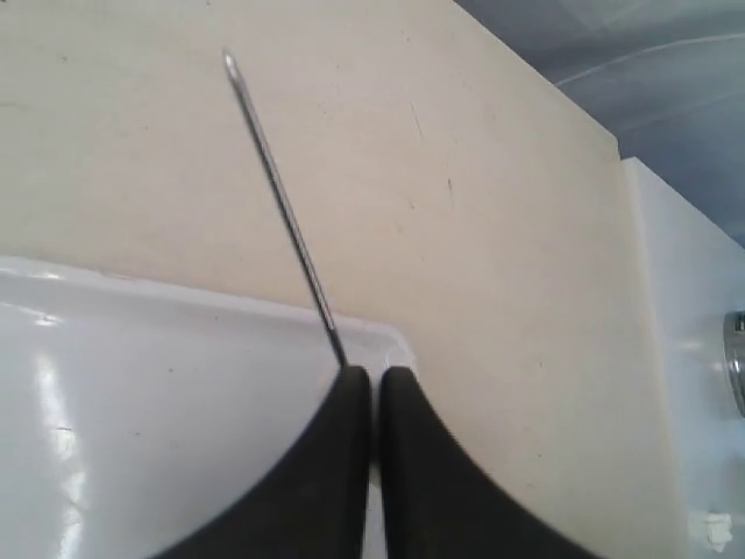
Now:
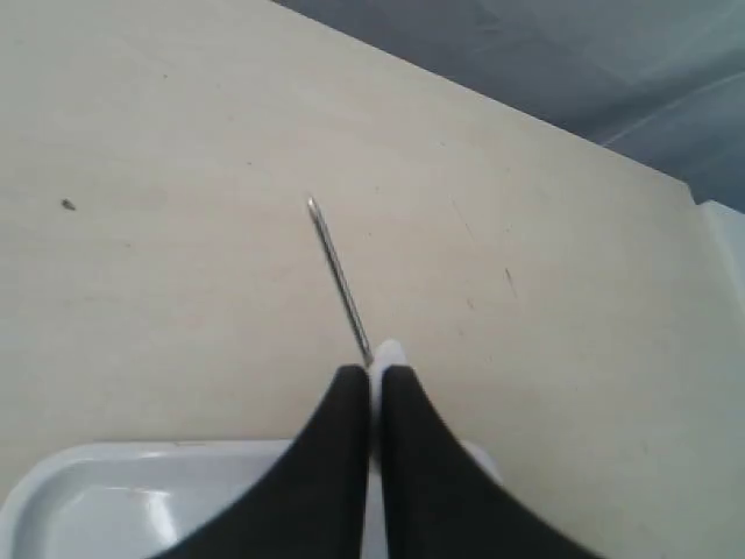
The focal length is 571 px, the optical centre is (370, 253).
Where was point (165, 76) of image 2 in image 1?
out of view
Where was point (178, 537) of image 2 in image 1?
[98, 369]
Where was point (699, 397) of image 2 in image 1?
[591, 330]
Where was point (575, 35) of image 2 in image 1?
out of view
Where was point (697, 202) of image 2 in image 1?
[622, 156]
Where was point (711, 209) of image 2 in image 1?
[633, 165]
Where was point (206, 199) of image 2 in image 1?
[158, 29]
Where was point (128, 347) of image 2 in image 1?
[58, 167]
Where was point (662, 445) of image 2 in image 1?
[555, 365]
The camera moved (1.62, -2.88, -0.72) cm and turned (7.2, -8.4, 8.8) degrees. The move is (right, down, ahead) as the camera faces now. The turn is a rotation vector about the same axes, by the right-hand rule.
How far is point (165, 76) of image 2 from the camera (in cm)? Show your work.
Same point in image 1: out of view, so can't triangulate
Depth by eye ≈ 32.3 cm
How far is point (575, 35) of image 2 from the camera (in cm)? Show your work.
Same point in image 1: out of view, so can't triangulate
Depth by eye ≈ 64.4 cm
